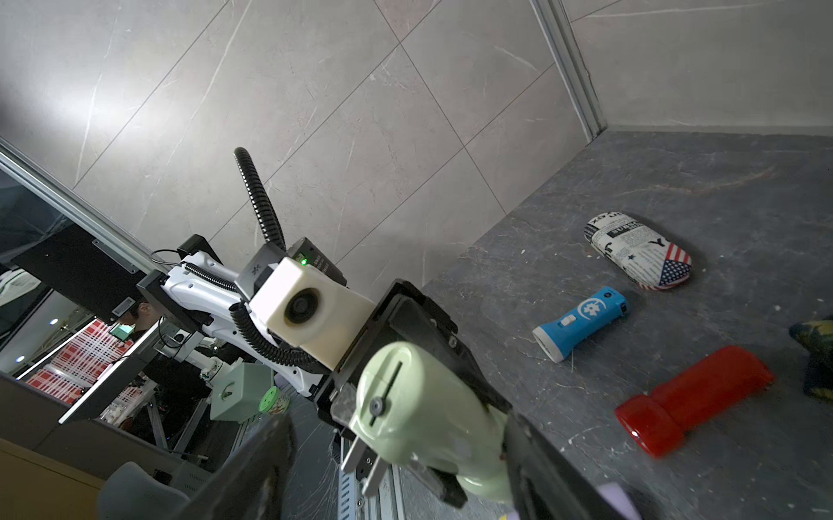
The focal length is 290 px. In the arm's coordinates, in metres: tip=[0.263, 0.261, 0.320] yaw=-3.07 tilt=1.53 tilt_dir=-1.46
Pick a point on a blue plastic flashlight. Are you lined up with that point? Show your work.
Blue plastic flashlight: at (559, 334)
Going straight down, the gripper lands at: (403, 427)
Error right in the image ≈ 0.057 m
Error up in the image ≈ 0.227 m
Image right, in the arm's axes = (cos(yaw), sin(yaw)) = (cos(-3.07), sin(-3.07)) = (-0.997, -0.072)
Image up, in the arm's axes = (-sin(yaw), cos(yaw)) = (0.072, -0.997)
Move = error right × image right + error up × image up = 0.057 × (-0.997, -0.072) + 0.227 × (0.072, -0.997) = (-0.040, -0.230) m
Target = tip + move = (0.263, 0.261) + (-0.040, -0.230) = (0.223, 0.031) m
Length of the move = √((-0.040)² + (-0.230)²) = 0.233 m
Lined up (within 0.02 m)? 0.233 ≥ 0.02, so no
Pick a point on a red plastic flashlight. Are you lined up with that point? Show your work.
Red plastic flashlight: at (657, 417)
Going straight down, the gripper lands at: (403, 427)
Error right in the image ≈ 0.092 m
Error up in the image ≈ 0.109 m
Image right, in the arm's axes = (cos(yaw), sin(yaw)) = (cos(-3.07), sin(-3.07)) = (-0.997, -0.072)
Image up, in the arm's axes = (-sin(yaw), cos(yaw)) = (0.072, -0.997)
Move = error right × image right + error up × image up = 0.092 × (-0.997, -0.072) + 0.109 × (0.072, -0.997) = (-0.084, -0.115) m
Target = tip + move = (0.263, 0.261) + (-0.084, -0.115) = (0.179, 0.146) m
Length of the move = √((-0.084)² + (-0.115)²) = 0.142 m
Lined up (within 0.02 m)? 0.142 ≥ 0.02, so no
